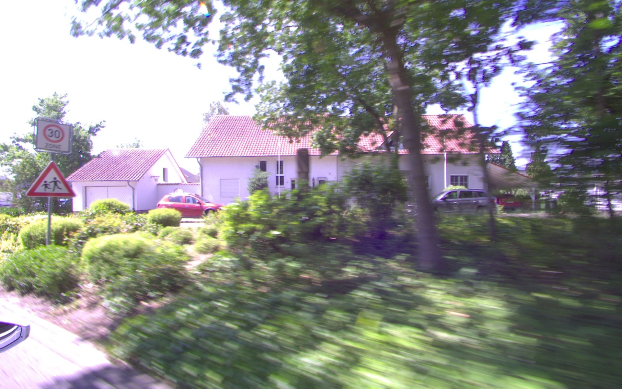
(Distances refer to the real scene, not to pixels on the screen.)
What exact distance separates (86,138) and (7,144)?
499 cm

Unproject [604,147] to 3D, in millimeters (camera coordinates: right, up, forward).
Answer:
(3341, 587, 3626)

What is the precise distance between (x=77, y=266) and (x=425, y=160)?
697 cm

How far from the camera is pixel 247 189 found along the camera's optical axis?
2380 cm

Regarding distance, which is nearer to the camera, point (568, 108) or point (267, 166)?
point (568, 108)

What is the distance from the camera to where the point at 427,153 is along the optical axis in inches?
188

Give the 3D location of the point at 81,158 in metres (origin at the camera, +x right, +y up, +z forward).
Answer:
(-18.59, 3.27, 25.66)

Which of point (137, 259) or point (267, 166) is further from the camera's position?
point (267, 166)

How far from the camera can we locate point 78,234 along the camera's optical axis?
713 centimetres

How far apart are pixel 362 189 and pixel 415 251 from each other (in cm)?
234

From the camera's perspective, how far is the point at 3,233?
8.44m

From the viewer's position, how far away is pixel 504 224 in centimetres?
1000

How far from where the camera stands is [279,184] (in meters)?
23.9

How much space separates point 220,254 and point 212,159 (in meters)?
18.9

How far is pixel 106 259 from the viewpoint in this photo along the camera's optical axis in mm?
5519

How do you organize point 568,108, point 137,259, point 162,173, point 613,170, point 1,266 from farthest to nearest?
1. point 162,173
2. point 568,108
3. point 1,266
4. point 137,259
5. point 613,170

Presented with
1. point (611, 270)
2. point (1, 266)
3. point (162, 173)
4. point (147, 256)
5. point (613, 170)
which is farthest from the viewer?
point (162, 173)

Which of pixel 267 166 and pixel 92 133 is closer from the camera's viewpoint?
pixel 267 166

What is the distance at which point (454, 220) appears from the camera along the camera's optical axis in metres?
11.3

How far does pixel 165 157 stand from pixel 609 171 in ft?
86.4

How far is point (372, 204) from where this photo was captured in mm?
7706

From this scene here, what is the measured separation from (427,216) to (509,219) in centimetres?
777

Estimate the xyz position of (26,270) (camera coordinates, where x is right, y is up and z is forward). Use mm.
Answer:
(-4539, -1067, 5067)
